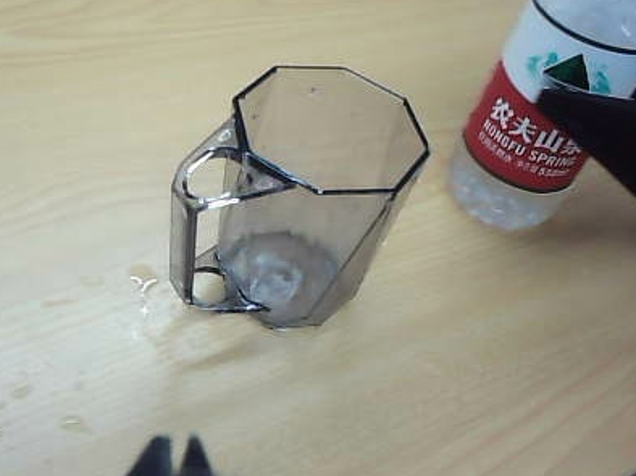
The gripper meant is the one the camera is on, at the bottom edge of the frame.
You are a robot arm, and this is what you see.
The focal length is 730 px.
> Estimate the distance from the fingertips to the whole mug. Use mm. Just the number.
262
